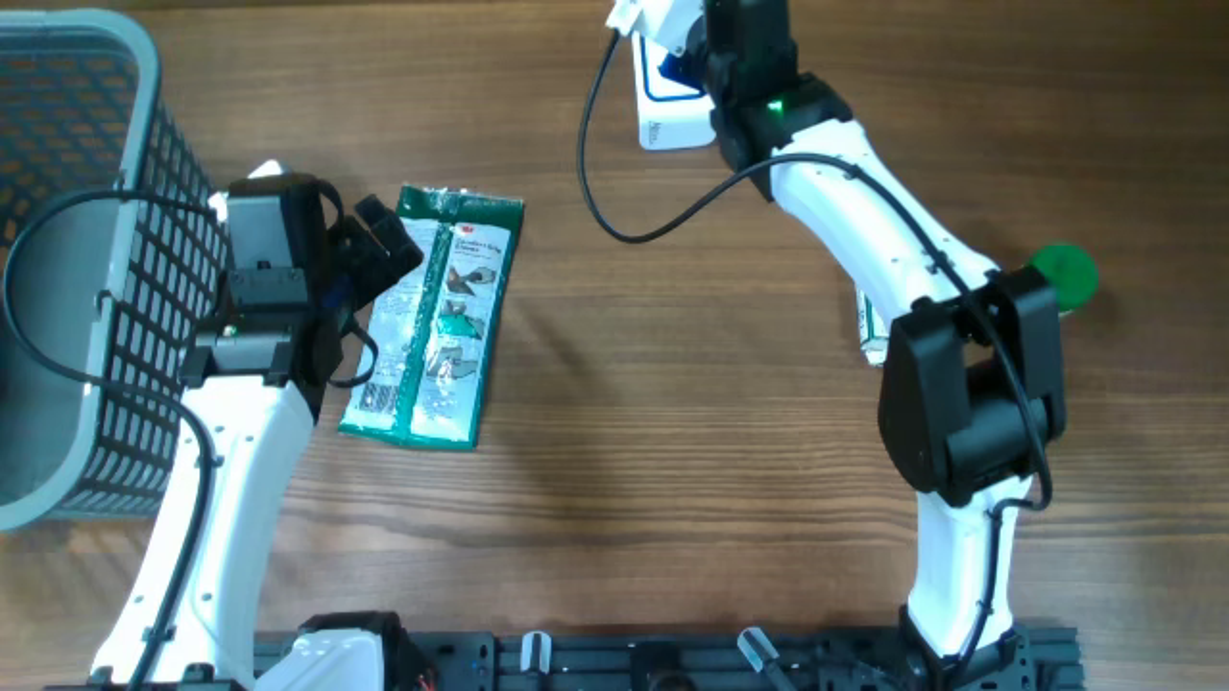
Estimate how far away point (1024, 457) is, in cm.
53.9
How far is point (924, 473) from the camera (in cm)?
53.2
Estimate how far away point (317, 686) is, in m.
0.57
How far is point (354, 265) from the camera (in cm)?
70.2
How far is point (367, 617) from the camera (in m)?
0.71
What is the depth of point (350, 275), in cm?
68.6
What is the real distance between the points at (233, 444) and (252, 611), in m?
0.09
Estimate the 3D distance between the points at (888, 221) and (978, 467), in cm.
16.0
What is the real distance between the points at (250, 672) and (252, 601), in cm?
3.9
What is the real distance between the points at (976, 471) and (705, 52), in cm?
39.7
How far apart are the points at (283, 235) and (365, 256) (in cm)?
13.6
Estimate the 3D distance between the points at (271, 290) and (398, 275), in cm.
14.9
